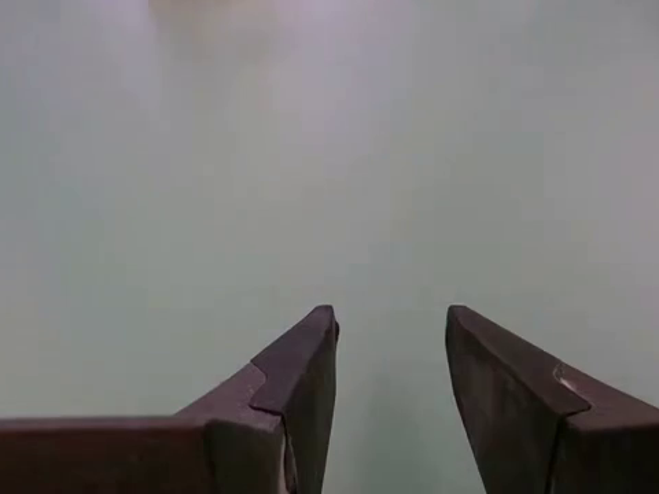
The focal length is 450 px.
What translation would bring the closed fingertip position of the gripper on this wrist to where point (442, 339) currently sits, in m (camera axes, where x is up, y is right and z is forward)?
(-0.007, 0.018, 0.020)

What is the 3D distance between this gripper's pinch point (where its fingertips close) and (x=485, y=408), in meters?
0.03

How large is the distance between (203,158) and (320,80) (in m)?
0.08

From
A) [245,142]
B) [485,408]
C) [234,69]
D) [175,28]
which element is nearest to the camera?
[485,408]

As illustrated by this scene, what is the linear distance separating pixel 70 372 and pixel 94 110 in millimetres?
169

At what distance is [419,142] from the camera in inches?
7.75

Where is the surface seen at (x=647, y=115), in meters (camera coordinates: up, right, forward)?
(0.058, 0.140, 0.188)

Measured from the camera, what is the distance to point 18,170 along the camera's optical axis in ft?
0.72

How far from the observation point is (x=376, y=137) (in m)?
0.20

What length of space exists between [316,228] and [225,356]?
0.06 meters

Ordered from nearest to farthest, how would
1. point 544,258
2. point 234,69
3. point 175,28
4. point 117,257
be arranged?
point 544,258 → point 117,257 → point 234,69 → point 175,28

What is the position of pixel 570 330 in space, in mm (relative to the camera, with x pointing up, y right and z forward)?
(-24, 70, 125)

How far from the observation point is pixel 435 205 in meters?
0.17

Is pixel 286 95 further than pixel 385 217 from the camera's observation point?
Yes

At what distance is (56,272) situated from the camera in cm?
16.9

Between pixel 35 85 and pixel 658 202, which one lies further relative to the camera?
pixel 35 85

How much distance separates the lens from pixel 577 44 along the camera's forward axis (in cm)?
23.8

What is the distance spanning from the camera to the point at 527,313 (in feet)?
0.43

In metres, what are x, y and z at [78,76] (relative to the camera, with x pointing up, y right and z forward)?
(0.107, -0.156, 0.284)

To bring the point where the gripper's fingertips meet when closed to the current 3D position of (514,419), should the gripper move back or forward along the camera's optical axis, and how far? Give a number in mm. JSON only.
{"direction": "back", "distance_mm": 39}

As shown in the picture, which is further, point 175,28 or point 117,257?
point 175,28

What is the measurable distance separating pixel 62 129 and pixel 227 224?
5.23 inches

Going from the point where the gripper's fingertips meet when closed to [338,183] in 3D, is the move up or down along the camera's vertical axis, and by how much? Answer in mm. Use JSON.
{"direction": "up", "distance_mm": 47}

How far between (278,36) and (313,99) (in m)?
0.09

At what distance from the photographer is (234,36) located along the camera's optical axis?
29.9cm

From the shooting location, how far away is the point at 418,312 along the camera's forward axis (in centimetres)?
13.6

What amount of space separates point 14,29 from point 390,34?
0.29 meters
